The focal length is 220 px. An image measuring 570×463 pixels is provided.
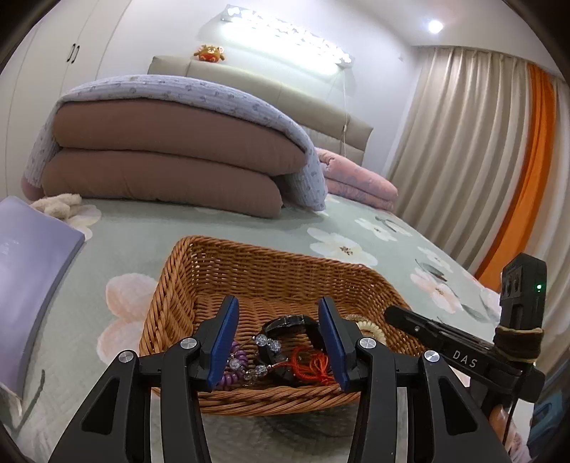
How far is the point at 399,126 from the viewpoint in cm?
190.5

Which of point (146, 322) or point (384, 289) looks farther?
point (384, 289)

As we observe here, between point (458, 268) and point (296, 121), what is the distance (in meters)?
1.44

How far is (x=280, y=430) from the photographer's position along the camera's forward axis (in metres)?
0.14

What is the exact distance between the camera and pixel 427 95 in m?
1.47

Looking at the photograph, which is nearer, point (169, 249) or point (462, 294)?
point (169, 249)

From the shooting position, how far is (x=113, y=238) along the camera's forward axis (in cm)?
27.1

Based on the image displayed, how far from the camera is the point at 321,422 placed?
0.15 m

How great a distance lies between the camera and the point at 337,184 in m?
1.19

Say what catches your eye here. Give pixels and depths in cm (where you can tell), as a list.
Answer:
- lavender flat box (29, 270)
- purple coil band (233, 370)
- brown woven wicker basket (221, 260): 25.0 cm
- green flowered bedspread (249, 228): 45.9 cm
- red knotted cord (310, 367)
- black bracelet (289, 322)

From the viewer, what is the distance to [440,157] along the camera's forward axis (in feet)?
4.76

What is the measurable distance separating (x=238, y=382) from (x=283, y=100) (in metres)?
1.65

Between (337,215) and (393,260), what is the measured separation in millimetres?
288

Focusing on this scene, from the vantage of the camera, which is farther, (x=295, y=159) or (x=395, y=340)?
(x=295, y=159)

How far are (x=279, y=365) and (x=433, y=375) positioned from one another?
0.12m

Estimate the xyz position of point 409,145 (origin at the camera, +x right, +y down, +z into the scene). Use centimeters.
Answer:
(129.6, -98.8, 178.5)

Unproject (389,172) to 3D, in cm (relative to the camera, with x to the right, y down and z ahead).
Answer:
(117.4, -77.0, 207.1)

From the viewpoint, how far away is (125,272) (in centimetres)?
22.8
